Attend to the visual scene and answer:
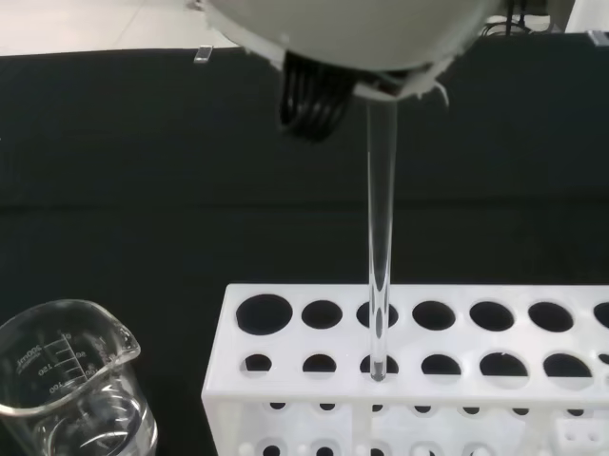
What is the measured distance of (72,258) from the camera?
18.66 inches

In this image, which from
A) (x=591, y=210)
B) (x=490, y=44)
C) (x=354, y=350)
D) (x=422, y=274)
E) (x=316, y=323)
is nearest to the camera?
(x=354, y=350)

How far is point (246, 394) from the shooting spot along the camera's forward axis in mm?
268

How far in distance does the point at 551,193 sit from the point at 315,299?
29.2cm

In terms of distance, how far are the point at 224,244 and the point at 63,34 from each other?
260.1 centimetres

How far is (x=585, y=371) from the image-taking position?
27.3 centimetres

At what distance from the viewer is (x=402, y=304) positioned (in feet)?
0.99

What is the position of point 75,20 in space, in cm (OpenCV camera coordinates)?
(-110.7, -100.1, 280.6)

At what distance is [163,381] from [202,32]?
2481 millimetres

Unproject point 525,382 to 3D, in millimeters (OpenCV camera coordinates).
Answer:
(98, 69, 264)

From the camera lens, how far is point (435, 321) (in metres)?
0.31

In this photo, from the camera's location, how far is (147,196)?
53.3cm

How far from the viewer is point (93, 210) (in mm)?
522

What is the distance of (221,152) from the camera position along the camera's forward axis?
1.907ft

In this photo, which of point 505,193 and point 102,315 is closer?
point 102,315

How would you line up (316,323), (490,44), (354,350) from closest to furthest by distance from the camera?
(354,350) < (316,323) < (490,44)

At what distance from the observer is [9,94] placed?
701 millimetres

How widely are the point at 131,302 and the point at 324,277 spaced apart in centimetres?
14.5

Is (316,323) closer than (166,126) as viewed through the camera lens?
Yes

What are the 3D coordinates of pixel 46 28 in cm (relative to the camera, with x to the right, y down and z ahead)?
(-122.3, -94.5, 275.0)

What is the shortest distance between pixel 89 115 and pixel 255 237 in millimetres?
295

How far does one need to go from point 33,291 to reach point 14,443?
0.13 meters

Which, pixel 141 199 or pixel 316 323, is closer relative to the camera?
pixel 316 323
